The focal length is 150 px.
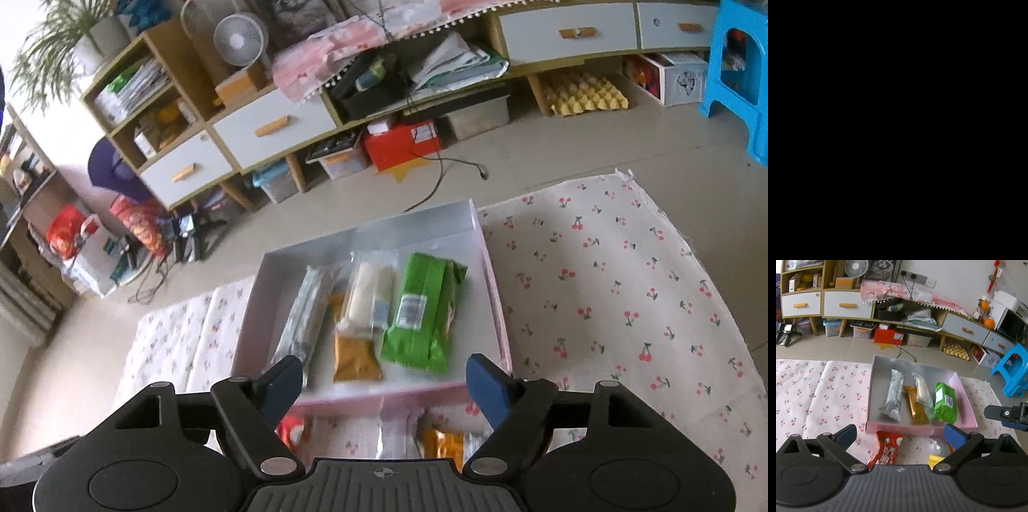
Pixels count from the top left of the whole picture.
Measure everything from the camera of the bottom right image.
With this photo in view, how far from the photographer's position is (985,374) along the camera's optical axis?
1.220 meters

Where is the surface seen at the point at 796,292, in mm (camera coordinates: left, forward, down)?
(750, 649, -684)

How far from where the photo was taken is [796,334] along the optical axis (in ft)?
2.921

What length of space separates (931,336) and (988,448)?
1129 millimetres

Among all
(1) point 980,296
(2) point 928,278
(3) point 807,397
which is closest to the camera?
(3) point 807,397

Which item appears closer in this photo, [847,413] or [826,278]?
[847,413]

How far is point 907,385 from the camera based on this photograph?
14.85 inches

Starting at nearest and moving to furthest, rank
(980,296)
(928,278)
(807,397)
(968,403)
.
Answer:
(807,397), (968,403), (928,278), (980,296)

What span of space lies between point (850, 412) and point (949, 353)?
1.153 meters

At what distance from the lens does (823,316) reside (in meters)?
0.860

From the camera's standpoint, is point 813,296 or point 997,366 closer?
point 813,296

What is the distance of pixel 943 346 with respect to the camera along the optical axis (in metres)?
1.253

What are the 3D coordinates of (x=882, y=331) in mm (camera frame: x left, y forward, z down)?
(146, 1020, -410)

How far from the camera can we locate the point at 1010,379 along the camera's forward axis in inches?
41.39

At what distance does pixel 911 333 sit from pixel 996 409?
1011mm

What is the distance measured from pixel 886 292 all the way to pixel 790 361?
76.6 centimetres

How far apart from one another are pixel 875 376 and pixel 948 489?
0.339 metres

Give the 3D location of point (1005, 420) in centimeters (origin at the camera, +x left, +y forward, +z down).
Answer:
(-12.3, 13.7, 4.0)

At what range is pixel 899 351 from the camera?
1071 mm

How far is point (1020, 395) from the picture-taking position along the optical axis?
113.0 cm

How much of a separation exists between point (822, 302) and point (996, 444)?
112.3cm

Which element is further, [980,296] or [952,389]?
[980,296]

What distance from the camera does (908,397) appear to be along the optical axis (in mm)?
335
